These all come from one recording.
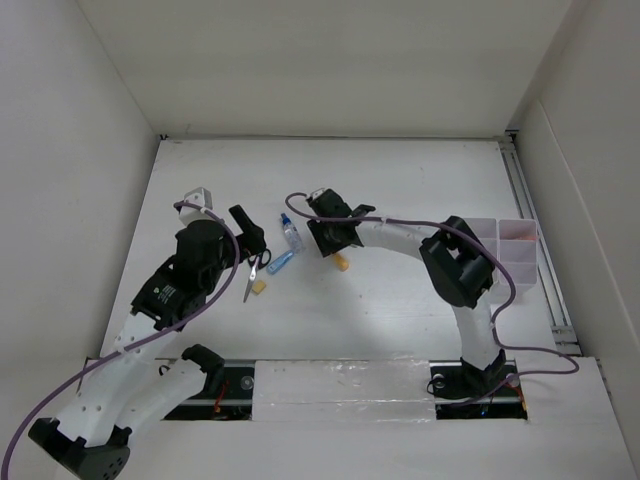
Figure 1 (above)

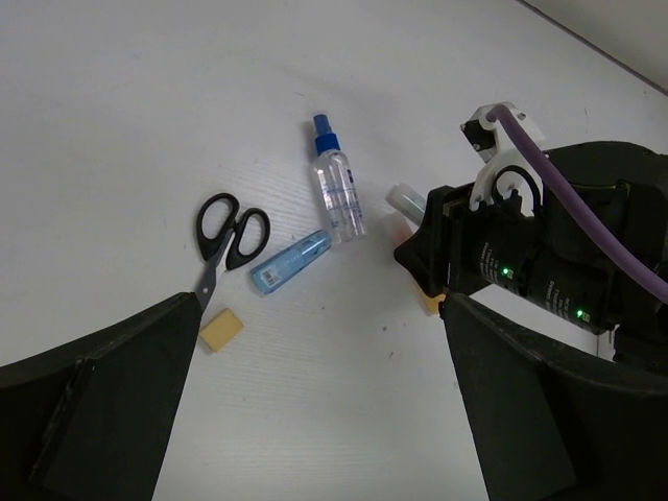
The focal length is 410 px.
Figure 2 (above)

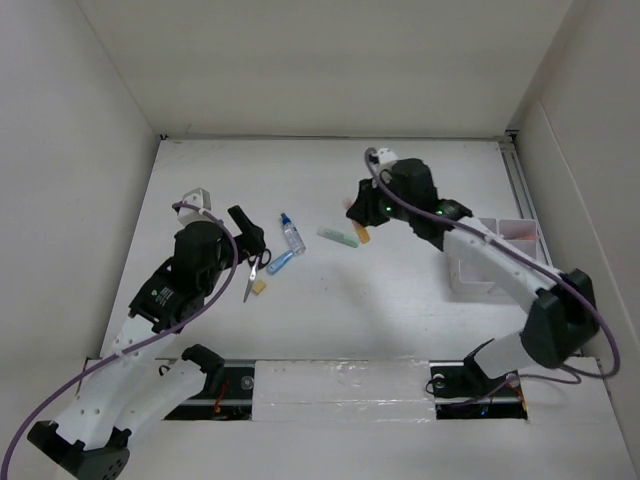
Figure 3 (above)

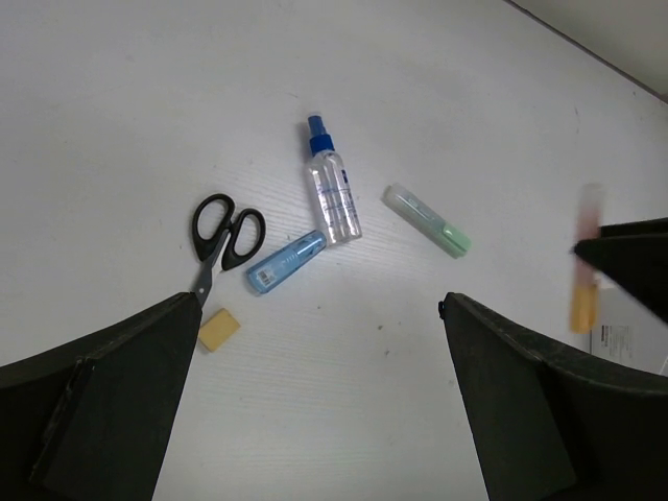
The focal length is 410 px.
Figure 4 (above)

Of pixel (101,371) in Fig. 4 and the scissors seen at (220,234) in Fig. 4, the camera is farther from the scissors seen at (220,234) in Fig. 4.
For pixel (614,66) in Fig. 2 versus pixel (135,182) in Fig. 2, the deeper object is pixel (614,66) in Fig. 2.
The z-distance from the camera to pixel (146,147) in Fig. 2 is 34 centimetres.
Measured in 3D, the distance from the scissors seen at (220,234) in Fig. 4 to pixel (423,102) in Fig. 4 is 29 centimetres.
